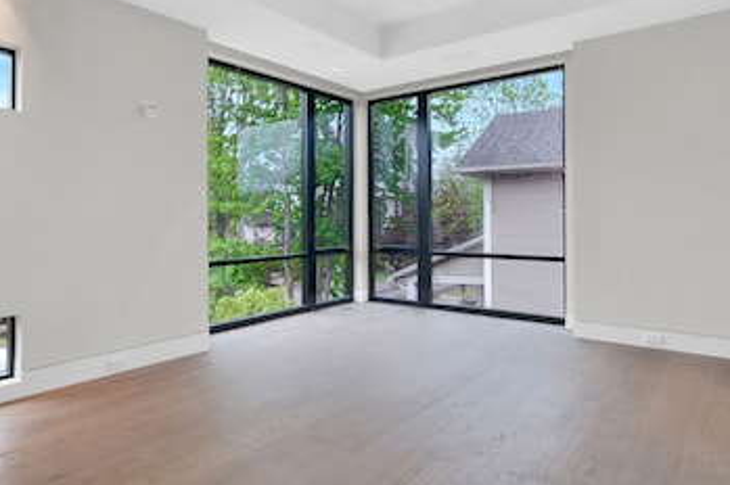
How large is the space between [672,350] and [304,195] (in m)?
3.94

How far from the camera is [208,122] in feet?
16.2

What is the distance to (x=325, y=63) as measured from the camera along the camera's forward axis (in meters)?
5.69

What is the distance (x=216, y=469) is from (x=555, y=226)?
15.2ft

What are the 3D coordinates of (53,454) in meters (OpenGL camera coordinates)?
(-1.59, -1.07, -2.63)

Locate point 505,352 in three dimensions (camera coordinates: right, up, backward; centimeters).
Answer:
(115, -92, -489)

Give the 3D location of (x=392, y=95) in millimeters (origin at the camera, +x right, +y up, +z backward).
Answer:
(298, 1931, -7005)

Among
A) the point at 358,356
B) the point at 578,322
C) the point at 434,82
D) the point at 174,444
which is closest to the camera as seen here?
the point at 174,444

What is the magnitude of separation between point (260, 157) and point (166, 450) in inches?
144

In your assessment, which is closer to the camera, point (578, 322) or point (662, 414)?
point (662, 414)

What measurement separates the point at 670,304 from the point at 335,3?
3.99m

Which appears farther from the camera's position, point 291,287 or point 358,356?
point 291,287

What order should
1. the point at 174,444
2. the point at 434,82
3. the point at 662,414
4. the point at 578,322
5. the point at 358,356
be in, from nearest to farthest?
1. the point at 174,444
2. the point at 662,414
3. the point at 358,356
4. the point at 578,322
5. the point at 434,82

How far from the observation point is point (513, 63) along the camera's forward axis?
6030 mm

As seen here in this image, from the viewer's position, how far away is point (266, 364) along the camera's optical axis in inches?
171

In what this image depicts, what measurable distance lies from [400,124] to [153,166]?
145 inches

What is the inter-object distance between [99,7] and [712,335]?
18.3ft

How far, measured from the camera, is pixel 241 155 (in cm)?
555

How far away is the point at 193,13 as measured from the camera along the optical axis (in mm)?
4168

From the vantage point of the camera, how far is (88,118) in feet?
12.1

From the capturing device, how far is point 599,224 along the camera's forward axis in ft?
17.8

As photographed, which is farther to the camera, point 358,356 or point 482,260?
point 482,260

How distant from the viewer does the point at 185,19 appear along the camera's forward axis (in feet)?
14.1
